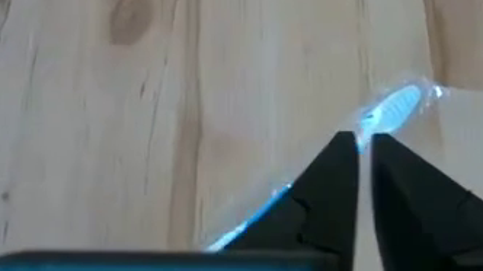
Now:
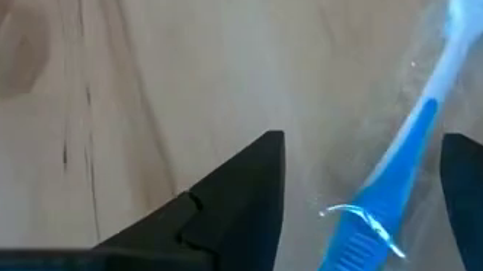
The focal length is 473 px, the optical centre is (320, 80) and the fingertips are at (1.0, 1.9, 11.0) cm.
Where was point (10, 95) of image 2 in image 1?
[118, 43]
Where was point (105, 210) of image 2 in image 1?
[158, 127]
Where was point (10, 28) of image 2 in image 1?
[129, 5]
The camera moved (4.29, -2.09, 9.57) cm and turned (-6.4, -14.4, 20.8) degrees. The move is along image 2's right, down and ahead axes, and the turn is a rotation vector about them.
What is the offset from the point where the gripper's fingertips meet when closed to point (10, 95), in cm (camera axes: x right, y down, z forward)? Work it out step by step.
In image 1: (118, 43)
Lens distortion: small
Corrected for the turn = (118, 43) rotated by (6.4, 14.4, -20.8) degrees = (235, 44)
Parallax in x = 235 - 10 = 225 px
Pixels from centre = 235 - 320 = -85 px
Depth = (focal length · move right - pixels from centre · move ahead) / parallax = (473 · 4.29 - (-85) · 9.57) / 225 = (2029.17 - (-813.45)) / 225 = 2842.62 / 225 = 12.6 cm
Right of the camera = (x - centre x) · depth / focal length = (10 - 320) · 12.6 / 473 = -8.3 cm
Down from the camera = (y - centre y) · depth / focal length = (95 - 80) · 12.6 / 473 = 0.4 cm
From the fingertips = (right, down, depth) - fingertips = (-8.3, 0.4, 12.6) - (1.0, 1.9, 11.0) = (-9.3, -1.5, 1.6) cm
Would the fingertips close on that exact spot? no
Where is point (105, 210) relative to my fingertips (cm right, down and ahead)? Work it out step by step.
In image 1: (158, 127)
Lens distortion: small
Corrected for the turn = (158, 127) rotated by (6.4, 14.4, -20.8) degrees = (297, 105)
Parallax in x = 297 - 105 = 192 px
Pixels from centre = 297 - 320 = -23 px
Depth = (focal length · move right - pixels from centre · move ahead) / parallax = (473 · 4.29 - (-23) · 9.57) / 192 = (2029.17 - (-220.11)) / 192 = 2249.28 / 192 = 11.7 cm
Right of the camera = (x - centre x) · depth / focal length = (105 - 320) · 11.7 / 473 = -5.3 cm
Down from the camera = (y - centre y) · depth / focal length = (210 - 80) · 11.7 / 473 = 3.2 cm
From the fingertips = (right, down, depth) - fingertips = (-5.3, 3.2, 11.7) - (1.0, 1.9, 11.0) = (-6.3, 1.3, 0.7) cm
Would the fingertips close on that exact spot? no
